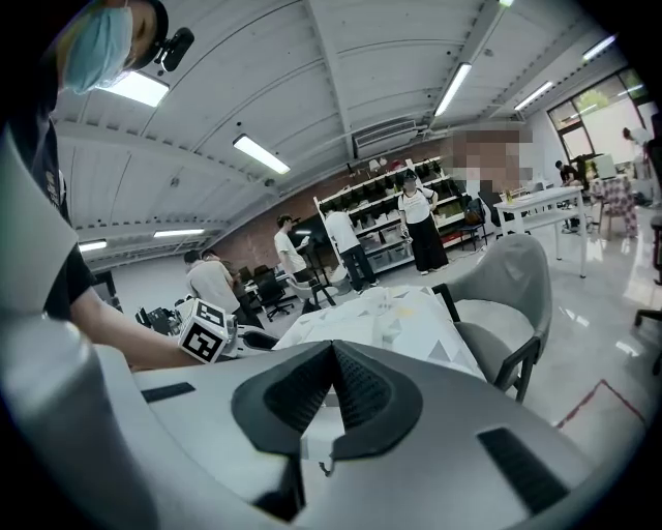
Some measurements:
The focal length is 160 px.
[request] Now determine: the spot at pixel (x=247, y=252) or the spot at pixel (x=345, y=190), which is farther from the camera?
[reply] The spot at pixel (x=247, y=252).
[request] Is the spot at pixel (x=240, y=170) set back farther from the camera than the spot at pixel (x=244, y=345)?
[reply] Yep.
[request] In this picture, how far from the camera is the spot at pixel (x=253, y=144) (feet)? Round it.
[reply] 5 feet.
